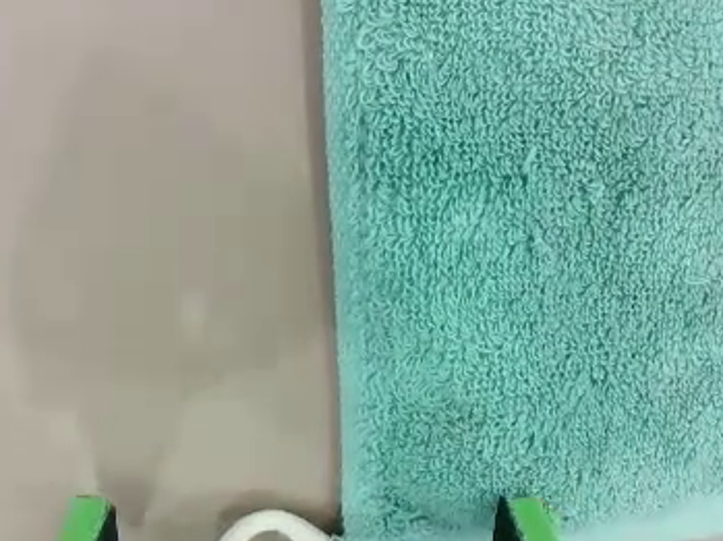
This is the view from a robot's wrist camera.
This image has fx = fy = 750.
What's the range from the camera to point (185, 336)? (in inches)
5.5
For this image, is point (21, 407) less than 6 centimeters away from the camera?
no
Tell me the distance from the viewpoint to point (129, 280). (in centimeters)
13.6
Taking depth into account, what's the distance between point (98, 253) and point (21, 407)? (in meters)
0.038
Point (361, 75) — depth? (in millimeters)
130
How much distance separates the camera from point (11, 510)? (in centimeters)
14.7
